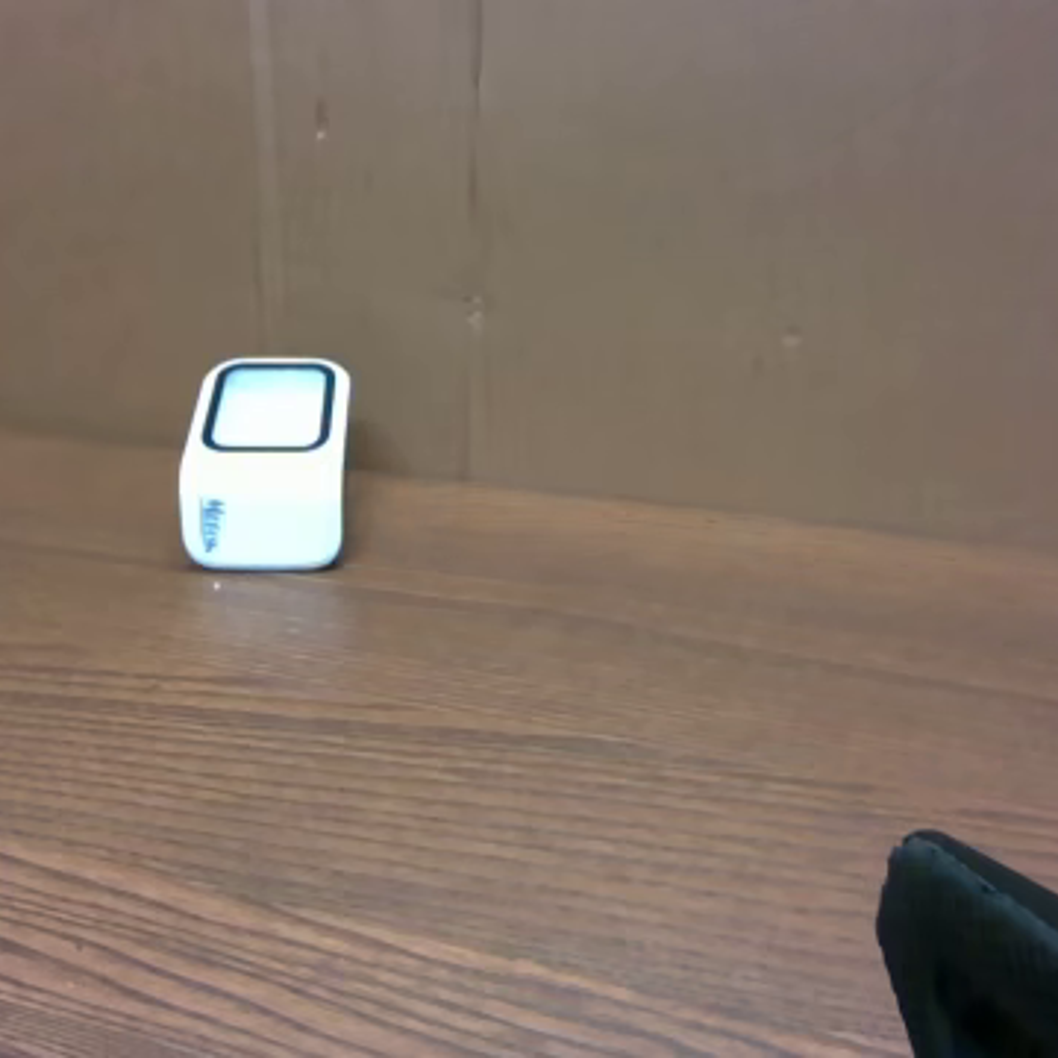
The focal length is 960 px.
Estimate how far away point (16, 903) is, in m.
0.321
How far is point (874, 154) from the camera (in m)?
0.511
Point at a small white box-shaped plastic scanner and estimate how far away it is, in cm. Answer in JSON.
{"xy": [265, 454], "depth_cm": 52.4}
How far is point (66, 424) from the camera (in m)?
0.748
